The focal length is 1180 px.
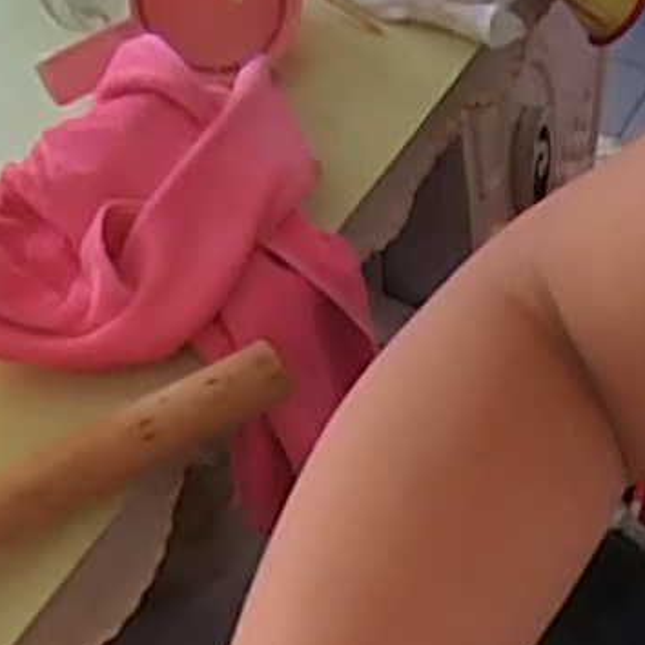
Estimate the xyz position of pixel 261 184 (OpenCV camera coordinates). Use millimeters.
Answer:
(-27, -61, 524)

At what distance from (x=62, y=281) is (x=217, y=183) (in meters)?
0.088

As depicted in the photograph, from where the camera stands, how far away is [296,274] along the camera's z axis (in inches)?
20.89

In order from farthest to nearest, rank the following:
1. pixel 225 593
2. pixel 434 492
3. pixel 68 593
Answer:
pixel 225 593
pixel 68 593
pixel 434 492

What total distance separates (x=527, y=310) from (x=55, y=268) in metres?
0.265

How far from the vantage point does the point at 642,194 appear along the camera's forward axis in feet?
1.054

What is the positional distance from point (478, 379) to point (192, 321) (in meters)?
0.212

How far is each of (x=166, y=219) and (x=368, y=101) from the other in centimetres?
16.8

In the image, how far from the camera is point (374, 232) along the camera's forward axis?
0.609m

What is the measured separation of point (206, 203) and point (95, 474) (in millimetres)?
119

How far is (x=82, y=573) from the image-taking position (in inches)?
19.13

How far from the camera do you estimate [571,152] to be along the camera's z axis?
983 mm

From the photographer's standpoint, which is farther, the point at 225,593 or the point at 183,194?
the point at 225,593

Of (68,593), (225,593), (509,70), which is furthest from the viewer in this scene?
(225,593)

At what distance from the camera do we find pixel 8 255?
533mm

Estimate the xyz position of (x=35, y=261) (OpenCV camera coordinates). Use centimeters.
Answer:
(-12.6, -2.7, 53.5)

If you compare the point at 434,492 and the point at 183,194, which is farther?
the point at 183,194

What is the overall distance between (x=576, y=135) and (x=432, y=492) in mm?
717

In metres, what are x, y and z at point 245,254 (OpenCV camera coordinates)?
(-0.034, -0.030, 0.525)

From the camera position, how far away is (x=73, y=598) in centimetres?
48.7

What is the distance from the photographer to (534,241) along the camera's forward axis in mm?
351

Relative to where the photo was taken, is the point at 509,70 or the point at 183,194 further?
the point at 509,70

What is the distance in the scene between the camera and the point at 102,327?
50.8 centimetres
